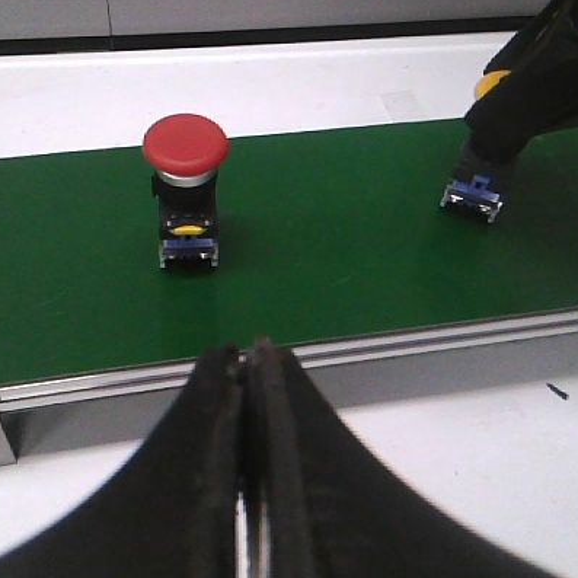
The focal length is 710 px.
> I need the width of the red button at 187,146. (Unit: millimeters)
36 millimeters
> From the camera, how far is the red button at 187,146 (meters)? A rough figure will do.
0.30 meters
